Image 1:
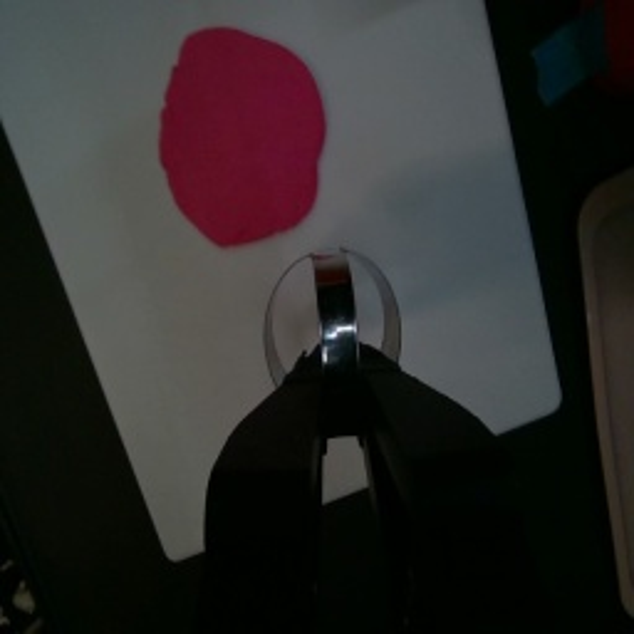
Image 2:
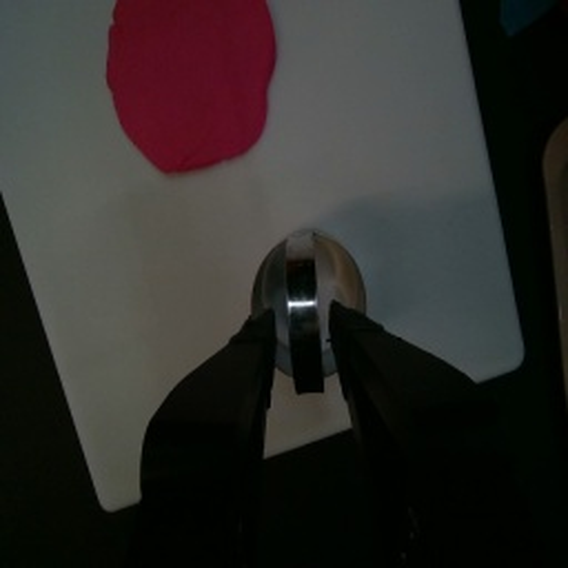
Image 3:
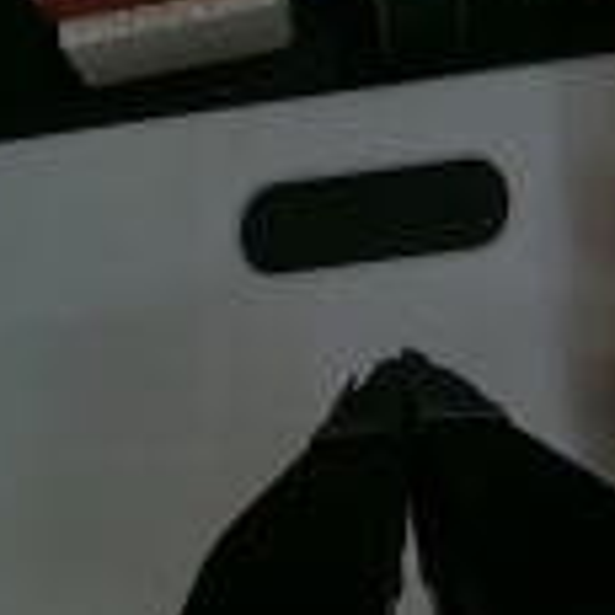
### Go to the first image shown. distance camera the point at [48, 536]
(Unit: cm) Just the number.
23.8

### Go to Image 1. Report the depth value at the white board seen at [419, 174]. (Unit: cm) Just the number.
19.9

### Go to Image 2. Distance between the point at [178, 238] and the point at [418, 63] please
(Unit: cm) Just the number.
14.4

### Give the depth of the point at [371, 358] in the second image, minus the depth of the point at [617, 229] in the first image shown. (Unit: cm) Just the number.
-11.4

